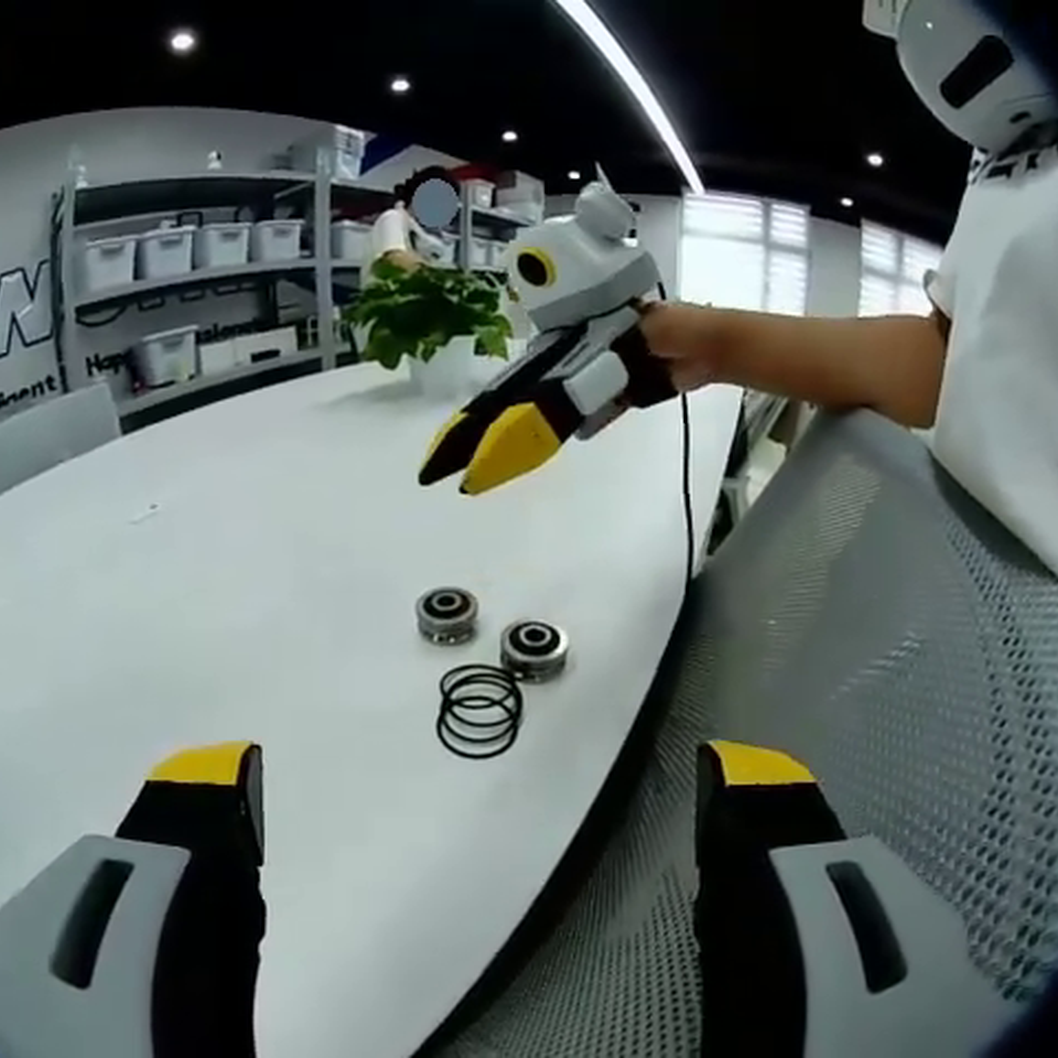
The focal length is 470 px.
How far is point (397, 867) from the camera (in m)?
0.166
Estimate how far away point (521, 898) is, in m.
0.154
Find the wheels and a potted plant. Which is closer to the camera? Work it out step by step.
Wheels: pixel (450, 618), depth ≈ 29.4 cm
Potted plant: pixel (428, 309), depth ≈ 83.8 cm
Compare the depths: 29.4 < 83.8
Closer to the camera: wheels
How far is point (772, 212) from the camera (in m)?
3.789
